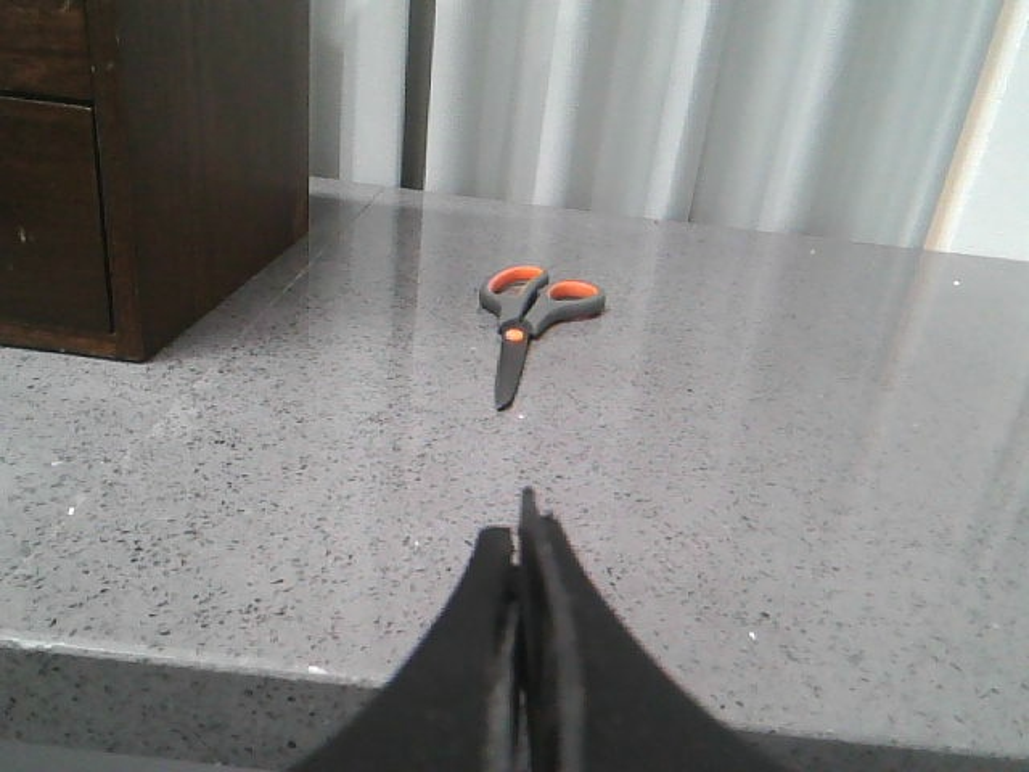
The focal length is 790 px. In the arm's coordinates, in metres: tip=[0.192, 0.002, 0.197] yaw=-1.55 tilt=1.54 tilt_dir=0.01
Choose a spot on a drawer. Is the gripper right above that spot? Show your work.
Drawer: at (52, 224)
Going straight down, the gripper lands: below the image
Gap right in the image ≈ -0.199 m
Gap up in the image ≈ 0.242 m
Image right, in the arm's axes = (cos(yaw), sin(yaw)) = (cos(-1.55), sin(-1.55)) = (0.021, -1.000)
Image up, in the arm's axes = (-sin(yaw), cos(yaw)) = (1.000, 0.021)
Move = gap right · image right + gap up · image up = -0.199 · (0.021, -1.000) + 0.242 · (1.000, 0.021) = (0.238, 0.204) m
Target = tip + move = (0.192, 0.002) + (0.238, 0.204) = (0.430, 0.206) m
Distance to move = √(0.238² + 0.204²) = 0.313 m
Lined up (within 0.02 m)? 0.313 ≥ 0.02, so no
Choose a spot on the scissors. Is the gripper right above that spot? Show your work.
Scissors: at (512, 293)
Going straight down, the gripper lands: below the image
Gap right in the image ≈ 0.004 m
Gap up in the image ≈ 0.409 m
Image right, in the arm's axes = (cos(yaw), sin(yaw)) = (cos(-1.55), sin(-1.55)) = (0.021, -1.000)
Image up, in the arm's axes = (-sin(yaw), cos(yaw)) = (1.000, 0.021)
Move = gap right · image right + gap up · image up = 0.004 · (0.021, -1.000) + 0.409 · (1.000, 0.021) = (0.409, 0.005) m
Target = tip + move = (0.192, 0.002) + (0.409, 0.005) = (0.601, 0.007) m
Distance to move = √(0.409² + 0.005²) = 0.409 m
Lined up (within 0.02 m)? 0.409 ≥ 0.02, so no
